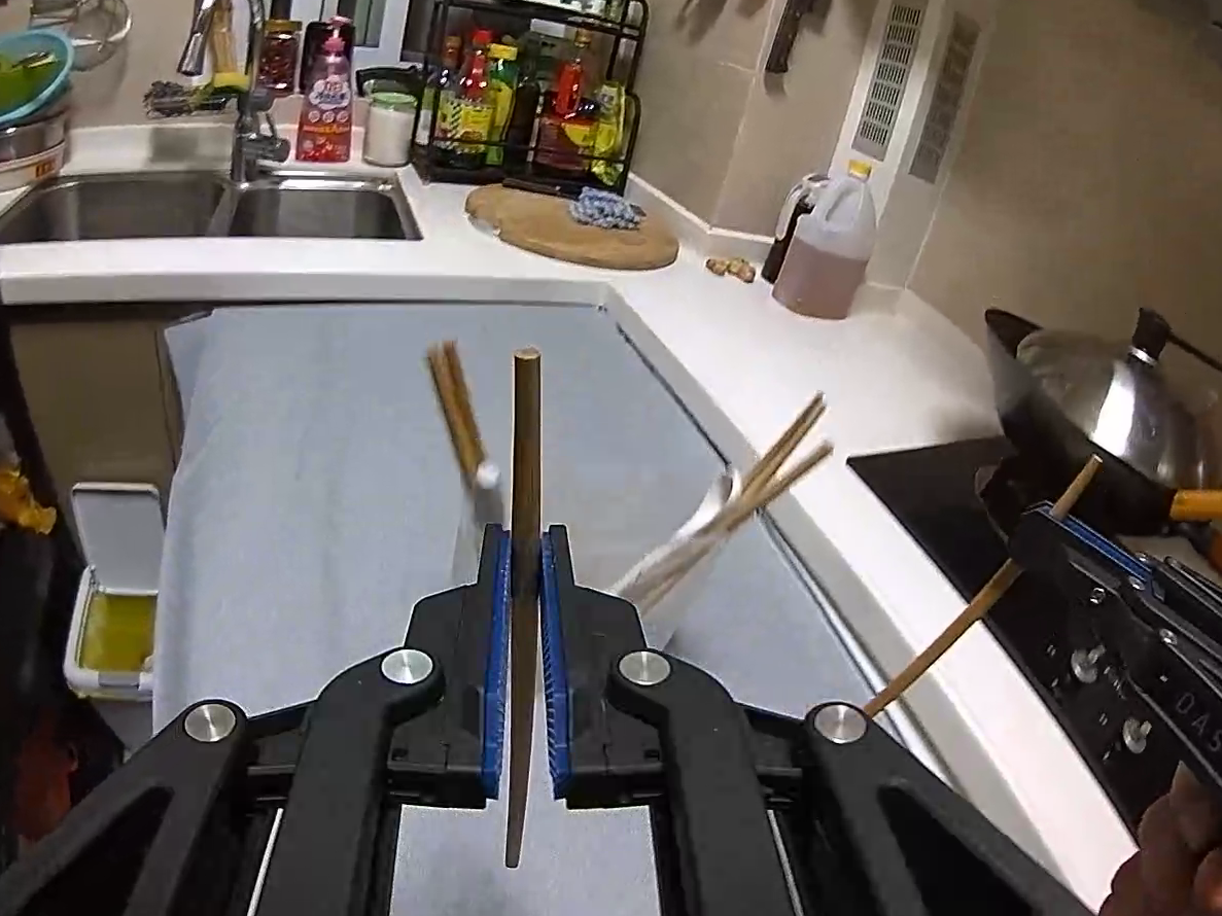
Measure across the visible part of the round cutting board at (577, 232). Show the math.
Real size ≈ 33.3 cm
Opposite edges: (466, 209), (678, 253)
Size in the image = √((678 - 466)² + (253 - 209)²) = 217 px
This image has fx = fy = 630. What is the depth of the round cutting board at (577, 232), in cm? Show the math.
Depth = focal length × real size / size in the image = 630 × 33.3 / 217 = 96.7 cm
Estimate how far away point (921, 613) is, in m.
0.40
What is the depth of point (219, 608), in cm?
37.1
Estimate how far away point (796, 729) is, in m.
0.07
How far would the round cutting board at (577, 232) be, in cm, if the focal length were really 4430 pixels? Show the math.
Depth = focal length × real size / size in the image = 4430 × 33.3 / 217 = 679.8 cm
